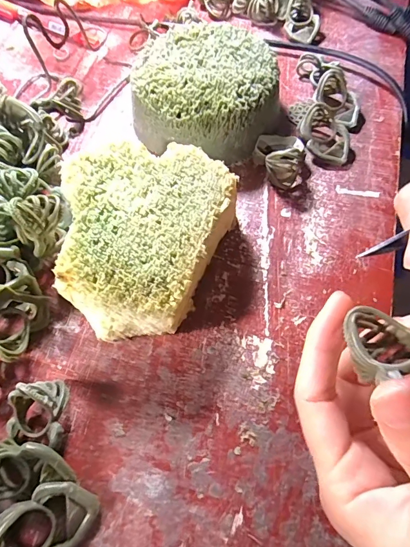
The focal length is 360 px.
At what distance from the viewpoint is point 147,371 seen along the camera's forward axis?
0.658ft

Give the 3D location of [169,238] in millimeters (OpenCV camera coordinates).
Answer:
(-18, -18, 188)

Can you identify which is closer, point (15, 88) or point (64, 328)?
point (64, 328)

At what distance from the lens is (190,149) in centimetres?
21.4

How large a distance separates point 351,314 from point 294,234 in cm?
11.0

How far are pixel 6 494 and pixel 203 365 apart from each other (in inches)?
4.24

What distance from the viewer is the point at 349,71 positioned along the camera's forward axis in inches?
11.86

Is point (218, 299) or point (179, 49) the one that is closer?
point (218, 299)

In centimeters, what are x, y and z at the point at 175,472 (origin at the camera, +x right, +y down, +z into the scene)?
(-1.5, 9.6, 17.9)

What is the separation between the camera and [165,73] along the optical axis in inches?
9.55

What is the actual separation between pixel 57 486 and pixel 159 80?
0.783 feet

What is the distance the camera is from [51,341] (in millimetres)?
210

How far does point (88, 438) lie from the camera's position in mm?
187

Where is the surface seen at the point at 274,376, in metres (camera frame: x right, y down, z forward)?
(0.037, 0.055, 0.197)

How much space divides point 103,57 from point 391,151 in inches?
10.21

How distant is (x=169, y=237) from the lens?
0.618ft

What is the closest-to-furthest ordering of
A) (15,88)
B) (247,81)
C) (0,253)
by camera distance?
1. (0,253)
2. (247,81)
3. (15,88)

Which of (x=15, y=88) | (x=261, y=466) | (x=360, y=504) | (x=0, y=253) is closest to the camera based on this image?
(x=360, y=504)

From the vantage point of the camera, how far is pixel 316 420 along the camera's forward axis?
14.2 centimetres

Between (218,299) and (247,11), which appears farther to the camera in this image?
(247,11)

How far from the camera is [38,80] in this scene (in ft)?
1.012

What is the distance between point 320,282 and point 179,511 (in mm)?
141

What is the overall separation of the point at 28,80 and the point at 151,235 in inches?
8.81
